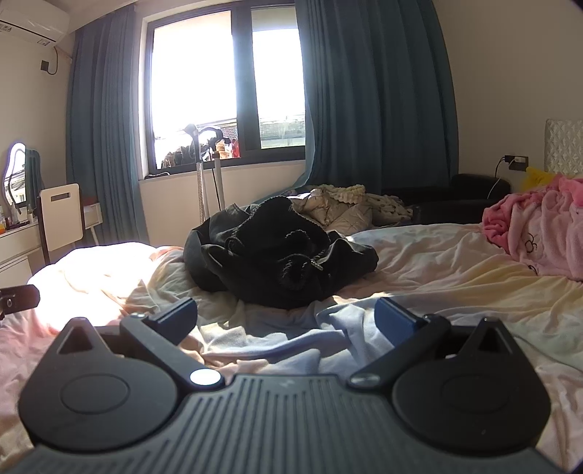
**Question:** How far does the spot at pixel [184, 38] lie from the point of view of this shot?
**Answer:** Somewhere near 168.8 cm.

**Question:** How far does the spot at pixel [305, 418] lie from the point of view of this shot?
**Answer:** Somewhere near 4.4 cm.

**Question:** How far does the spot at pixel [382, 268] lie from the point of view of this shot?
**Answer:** Somewhere near 58.2 cm.

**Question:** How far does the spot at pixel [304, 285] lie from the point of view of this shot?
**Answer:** Somewhere near 44.0 cm.

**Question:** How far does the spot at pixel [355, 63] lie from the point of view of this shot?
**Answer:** Somewhere near 154.8 cm.

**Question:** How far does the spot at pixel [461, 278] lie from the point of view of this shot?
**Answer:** Somewhere near 47.0 cm.

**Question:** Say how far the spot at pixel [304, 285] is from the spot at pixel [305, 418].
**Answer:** approx 40.0 cm

